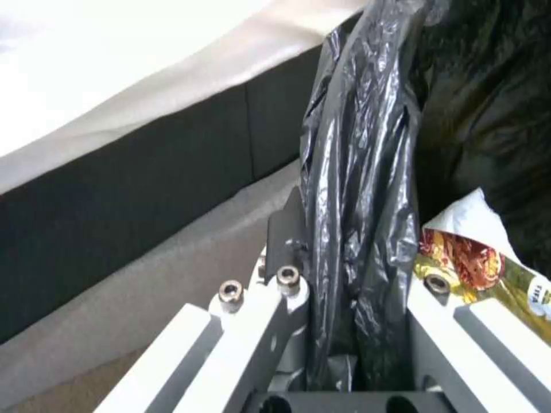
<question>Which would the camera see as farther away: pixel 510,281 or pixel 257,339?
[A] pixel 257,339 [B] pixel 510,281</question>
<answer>B</answer>
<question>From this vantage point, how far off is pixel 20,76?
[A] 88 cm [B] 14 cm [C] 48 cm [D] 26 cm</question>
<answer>B</answer>
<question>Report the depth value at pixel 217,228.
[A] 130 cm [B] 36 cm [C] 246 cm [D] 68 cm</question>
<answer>B</answer>
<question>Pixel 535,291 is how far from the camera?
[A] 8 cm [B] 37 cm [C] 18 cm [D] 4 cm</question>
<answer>C</answer>
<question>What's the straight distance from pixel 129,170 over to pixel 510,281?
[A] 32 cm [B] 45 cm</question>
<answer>A</answer>
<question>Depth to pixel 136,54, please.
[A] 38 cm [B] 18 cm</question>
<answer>B</answer>
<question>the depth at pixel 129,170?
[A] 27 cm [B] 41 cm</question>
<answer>A</answer>
